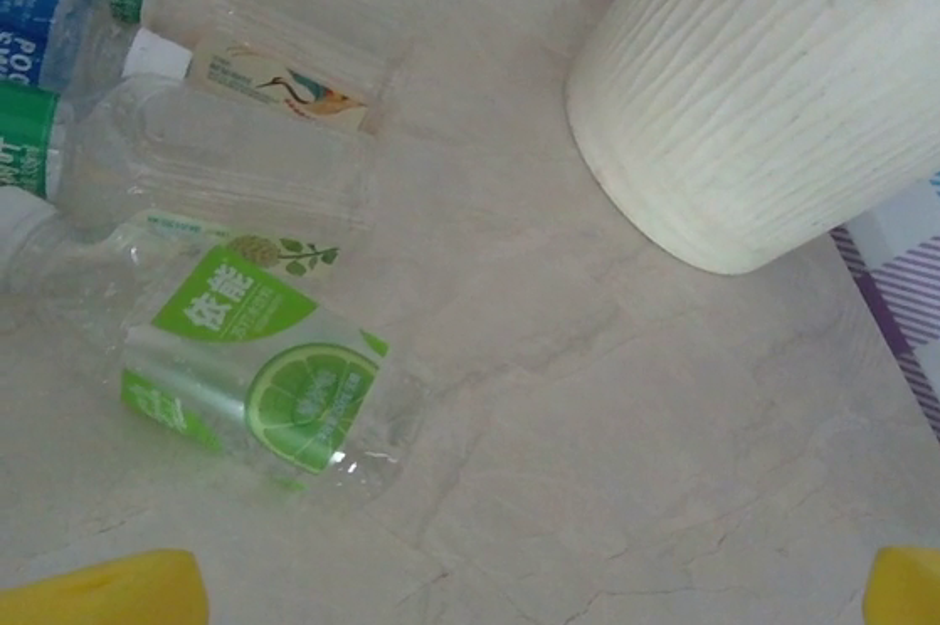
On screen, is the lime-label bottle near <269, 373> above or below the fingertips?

In the 2D image, the lime-label bottle near <269, 373> is above the fingertips.

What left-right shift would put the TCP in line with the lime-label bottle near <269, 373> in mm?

Something like 86 millimetres left.

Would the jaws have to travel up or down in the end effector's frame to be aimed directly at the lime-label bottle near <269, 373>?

Go down.

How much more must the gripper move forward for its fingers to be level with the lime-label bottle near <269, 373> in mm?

122 millimetres or so.

